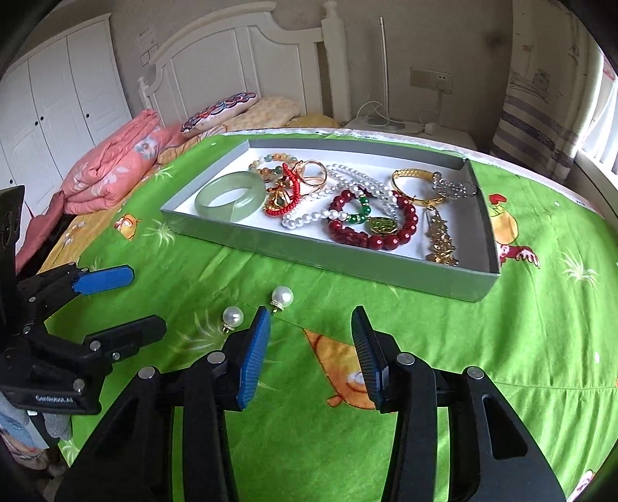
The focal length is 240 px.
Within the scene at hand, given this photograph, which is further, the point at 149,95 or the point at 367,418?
the point at 149,95

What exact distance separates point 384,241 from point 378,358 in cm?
10.8

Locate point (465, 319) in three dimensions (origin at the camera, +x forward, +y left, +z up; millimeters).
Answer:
(127, -100, -42)

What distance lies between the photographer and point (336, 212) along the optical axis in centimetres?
18.5

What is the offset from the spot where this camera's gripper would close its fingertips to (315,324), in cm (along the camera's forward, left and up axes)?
(1.3, -0.2, -0.6)

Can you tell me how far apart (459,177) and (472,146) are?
665 mm

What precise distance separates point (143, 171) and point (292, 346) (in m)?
1.146

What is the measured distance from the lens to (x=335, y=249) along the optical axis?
14.6 cm

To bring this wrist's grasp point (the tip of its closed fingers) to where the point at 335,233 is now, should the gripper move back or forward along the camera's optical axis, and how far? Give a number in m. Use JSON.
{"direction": "forward", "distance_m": 0.053}

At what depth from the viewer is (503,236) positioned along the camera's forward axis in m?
0.169

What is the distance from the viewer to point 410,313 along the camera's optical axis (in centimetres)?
13.8

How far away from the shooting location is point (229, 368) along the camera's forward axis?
76 millimetres

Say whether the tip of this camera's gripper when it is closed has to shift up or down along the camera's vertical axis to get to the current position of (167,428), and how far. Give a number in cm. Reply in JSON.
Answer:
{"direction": "down", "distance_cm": 2.1}

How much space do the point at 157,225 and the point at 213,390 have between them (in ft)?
0.817

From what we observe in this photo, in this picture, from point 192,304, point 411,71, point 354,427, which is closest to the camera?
point 354,427

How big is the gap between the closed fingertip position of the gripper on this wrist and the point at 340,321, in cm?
2.1

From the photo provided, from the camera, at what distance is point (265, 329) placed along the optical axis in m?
0.110

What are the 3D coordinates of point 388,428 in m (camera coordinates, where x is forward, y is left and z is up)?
(0.094, -0.040, -0.089)

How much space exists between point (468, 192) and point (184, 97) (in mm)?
1622

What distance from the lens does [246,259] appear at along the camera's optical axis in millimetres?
186

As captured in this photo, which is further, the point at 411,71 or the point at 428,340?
the point at 411,71

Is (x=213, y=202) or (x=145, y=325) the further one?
(x=213, y=202)

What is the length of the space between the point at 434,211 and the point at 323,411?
18.1 cm

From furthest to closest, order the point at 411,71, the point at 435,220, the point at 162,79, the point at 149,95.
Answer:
the point at 149,95, the point at 162,79, the point at 411,71, the point at 435,220

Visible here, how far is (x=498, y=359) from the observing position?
4.03 inches

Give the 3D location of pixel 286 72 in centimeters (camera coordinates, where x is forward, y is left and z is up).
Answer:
(83.9, 10.9, 82.7)

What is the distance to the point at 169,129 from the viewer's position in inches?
38.72
